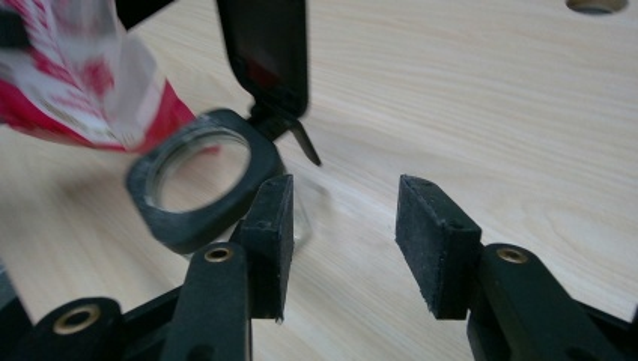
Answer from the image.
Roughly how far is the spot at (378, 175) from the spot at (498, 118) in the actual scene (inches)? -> About 4.2 in
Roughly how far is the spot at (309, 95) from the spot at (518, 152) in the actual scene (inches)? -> About 6.8 in
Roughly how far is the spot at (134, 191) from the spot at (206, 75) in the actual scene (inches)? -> About 9.7 in
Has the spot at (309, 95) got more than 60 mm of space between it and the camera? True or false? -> True
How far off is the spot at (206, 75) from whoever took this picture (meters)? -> About 0.379 m
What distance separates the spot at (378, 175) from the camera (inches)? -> About 9.7 in
